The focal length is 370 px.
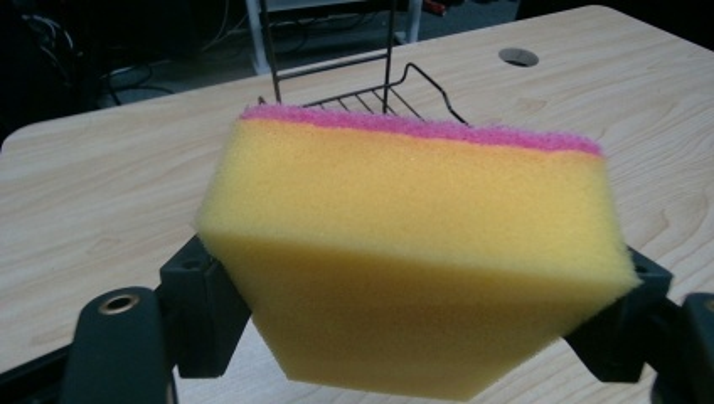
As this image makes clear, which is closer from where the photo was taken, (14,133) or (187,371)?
(187,371)

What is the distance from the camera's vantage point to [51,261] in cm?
24.9

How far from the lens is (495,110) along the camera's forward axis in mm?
385

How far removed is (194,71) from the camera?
1.681m

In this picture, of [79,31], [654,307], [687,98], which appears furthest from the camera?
[79,31]

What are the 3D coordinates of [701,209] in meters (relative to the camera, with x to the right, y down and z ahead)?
(0.284, 0.006, 0.299)

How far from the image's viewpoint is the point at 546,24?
0.536 meters

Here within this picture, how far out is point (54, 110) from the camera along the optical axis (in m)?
1.220

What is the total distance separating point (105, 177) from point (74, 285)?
4.05 inches

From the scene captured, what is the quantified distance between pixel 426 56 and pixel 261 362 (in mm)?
398

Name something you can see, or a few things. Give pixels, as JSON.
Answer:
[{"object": "wire rack", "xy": [379, 93]}, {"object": "yellow sponge", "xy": [413, 253]}]

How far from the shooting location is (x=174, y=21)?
1.364 m

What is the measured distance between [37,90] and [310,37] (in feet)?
4.053

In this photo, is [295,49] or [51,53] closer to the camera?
[51,53]

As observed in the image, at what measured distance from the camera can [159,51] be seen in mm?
1501

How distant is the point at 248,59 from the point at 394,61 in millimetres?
1528

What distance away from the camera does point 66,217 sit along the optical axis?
0.898 feet

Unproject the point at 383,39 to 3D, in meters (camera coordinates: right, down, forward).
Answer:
(0.141, -0.890, 1.990)
